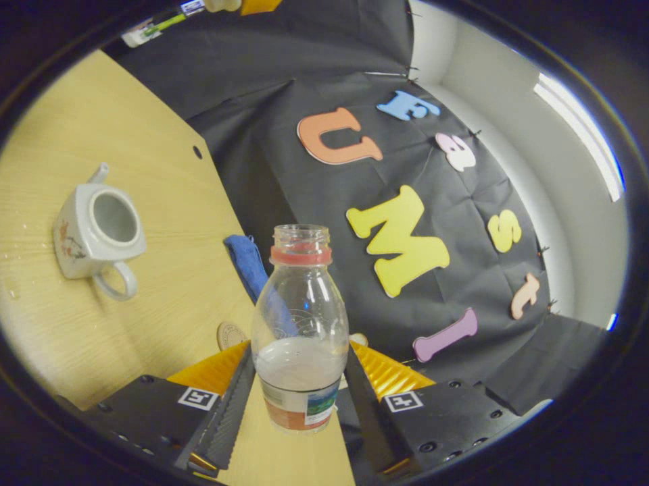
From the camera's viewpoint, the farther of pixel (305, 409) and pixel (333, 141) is pixel (333, 141).
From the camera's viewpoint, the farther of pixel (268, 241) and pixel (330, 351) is pixel (268, 241).
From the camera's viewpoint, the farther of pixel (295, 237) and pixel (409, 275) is pixel (409, 275).
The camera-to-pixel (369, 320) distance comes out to 0.684 m.
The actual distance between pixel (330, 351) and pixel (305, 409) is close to 0.061 m.
